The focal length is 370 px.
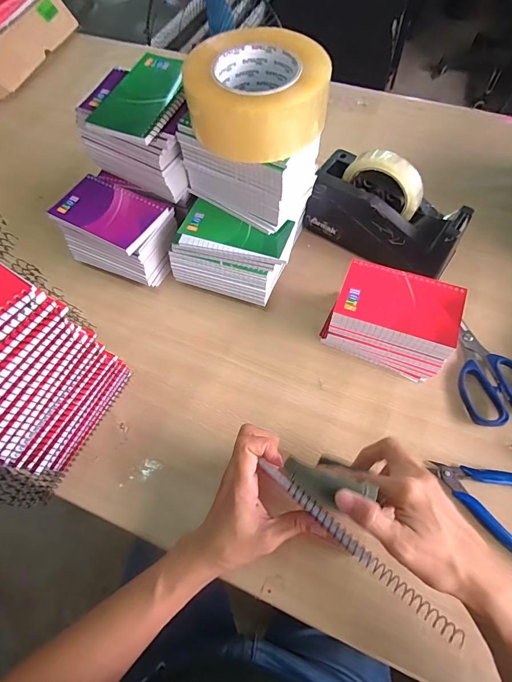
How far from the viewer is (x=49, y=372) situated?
0.33 metres

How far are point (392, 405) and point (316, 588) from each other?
0.20m

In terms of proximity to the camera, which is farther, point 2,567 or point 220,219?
point 2,567

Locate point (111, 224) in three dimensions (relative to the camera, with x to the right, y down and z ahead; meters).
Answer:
(-0.177, -0.143, 0.460)

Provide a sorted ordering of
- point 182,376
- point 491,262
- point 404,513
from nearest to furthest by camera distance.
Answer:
point 404,513 < point 182,376 < point 491,262

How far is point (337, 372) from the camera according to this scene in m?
0.46

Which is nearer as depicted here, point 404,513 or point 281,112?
point 404,513

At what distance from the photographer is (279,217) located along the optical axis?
0.43 meters

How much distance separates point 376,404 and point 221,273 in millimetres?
244

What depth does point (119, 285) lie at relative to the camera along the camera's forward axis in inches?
21.11

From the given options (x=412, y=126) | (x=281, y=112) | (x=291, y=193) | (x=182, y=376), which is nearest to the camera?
(x=281, y=112)

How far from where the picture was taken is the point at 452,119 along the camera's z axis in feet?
2.25

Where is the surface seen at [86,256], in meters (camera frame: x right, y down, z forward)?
(-0.241, -0.120, 0.533)

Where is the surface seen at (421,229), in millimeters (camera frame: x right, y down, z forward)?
(205, -138, 464)

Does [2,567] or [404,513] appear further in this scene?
[2,567]

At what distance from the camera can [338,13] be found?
1.81m

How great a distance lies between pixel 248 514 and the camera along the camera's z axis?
0.32 m

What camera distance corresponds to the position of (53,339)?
0.32 metres

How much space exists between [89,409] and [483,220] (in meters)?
0.61

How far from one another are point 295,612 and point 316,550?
0.184ft

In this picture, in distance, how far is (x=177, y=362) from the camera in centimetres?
46.9

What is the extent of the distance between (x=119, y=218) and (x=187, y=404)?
9.60 inches

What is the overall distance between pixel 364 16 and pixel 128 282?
2.03 meters
